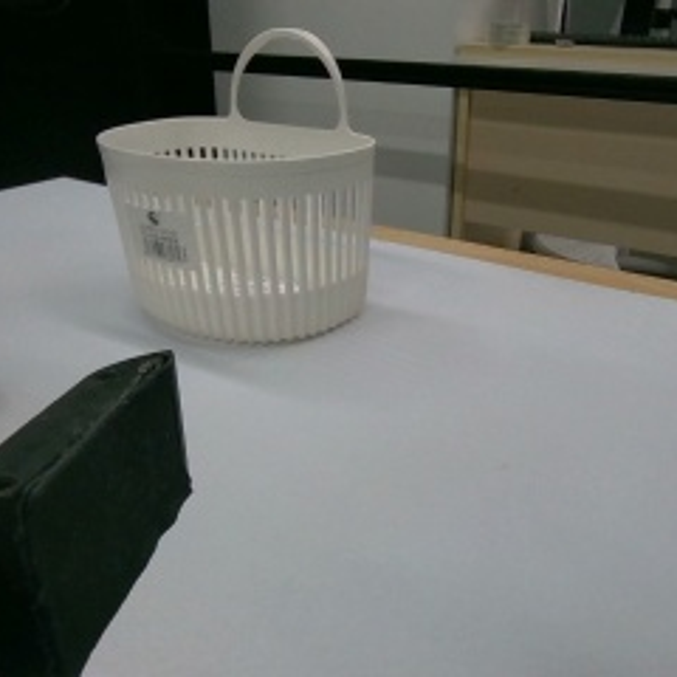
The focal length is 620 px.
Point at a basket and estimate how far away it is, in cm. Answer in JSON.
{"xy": [244, 229], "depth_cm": 30.2}
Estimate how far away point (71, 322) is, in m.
0.358
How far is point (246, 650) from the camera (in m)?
0.172
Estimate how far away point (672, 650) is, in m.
0.175
